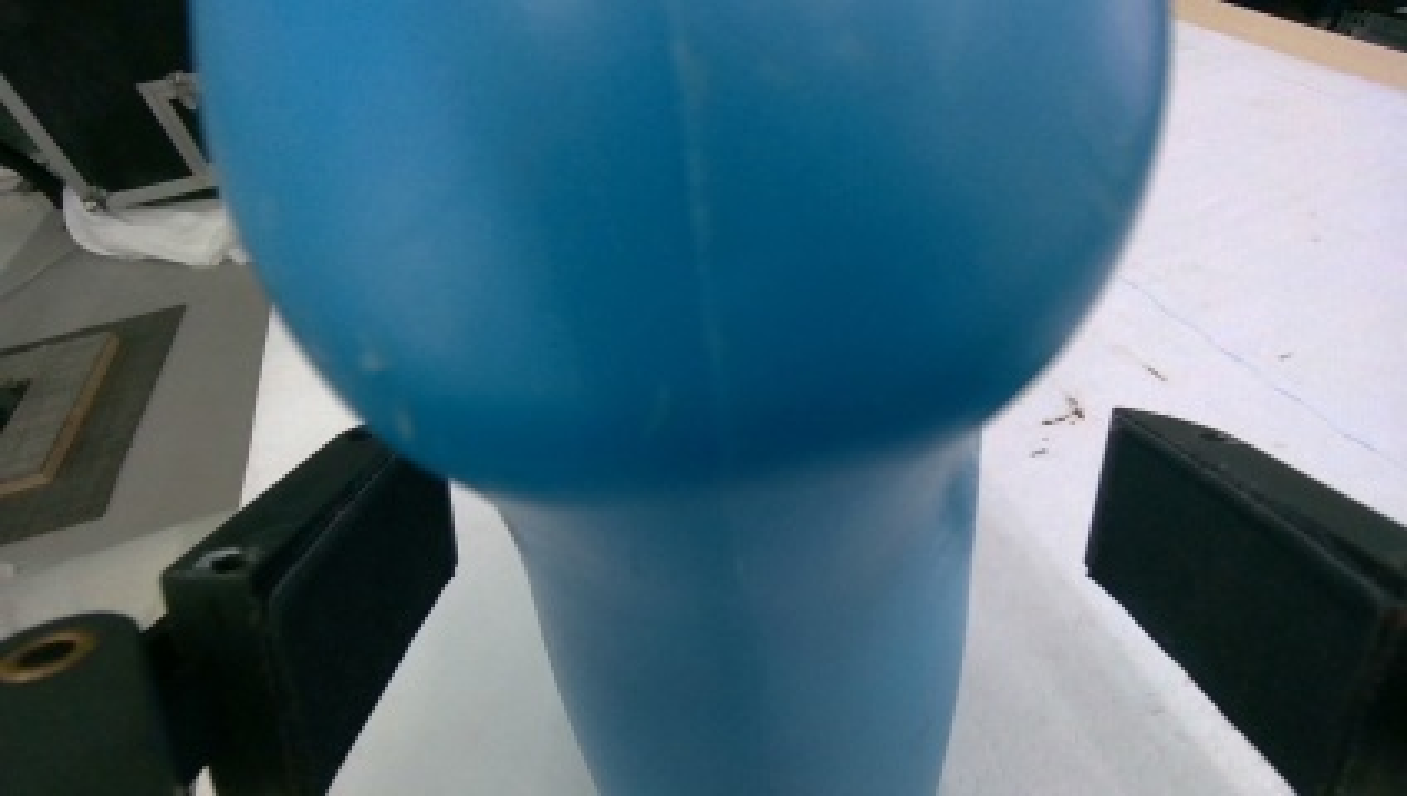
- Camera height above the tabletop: 161 mm
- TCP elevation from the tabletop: 78 mm
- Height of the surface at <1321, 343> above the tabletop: 0 mm
